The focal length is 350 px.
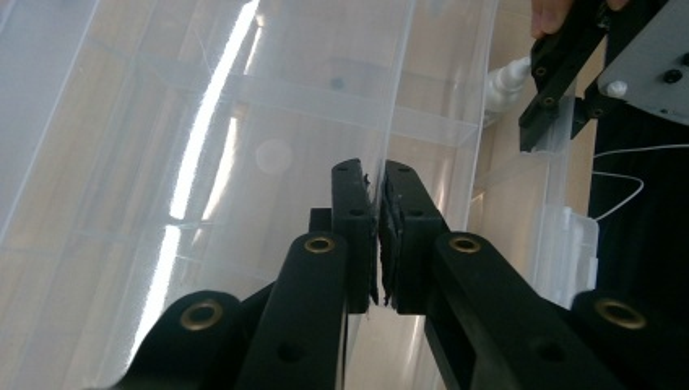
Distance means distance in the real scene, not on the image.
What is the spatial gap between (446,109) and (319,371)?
302 mm

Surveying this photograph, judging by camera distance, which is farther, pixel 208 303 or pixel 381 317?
pixel 381 317

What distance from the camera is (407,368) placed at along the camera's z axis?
0.277 meters

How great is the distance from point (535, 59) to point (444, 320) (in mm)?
177

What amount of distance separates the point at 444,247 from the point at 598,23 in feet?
0.540

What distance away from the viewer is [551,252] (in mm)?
196

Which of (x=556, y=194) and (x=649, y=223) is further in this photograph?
(x=649, y=223)

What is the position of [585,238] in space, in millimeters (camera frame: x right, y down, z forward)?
(158, 28, 226)

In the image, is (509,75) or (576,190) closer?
(509,75)

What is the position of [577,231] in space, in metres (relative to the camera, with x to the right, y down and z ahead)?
(0.152, 0.024, 0.226)

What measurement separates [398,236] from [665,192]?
342mm

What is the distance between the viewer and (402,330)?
11.08 inches

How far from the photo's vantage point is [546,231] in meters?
0.200

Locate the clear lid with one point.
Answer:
(244, 122)

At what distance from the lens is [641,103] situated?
13.8cm

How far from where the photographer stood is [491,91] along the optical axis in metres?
0.262

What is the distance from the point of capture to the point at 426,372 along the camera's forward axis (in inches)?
10.85

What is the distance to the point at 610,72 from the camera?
0.443 ft
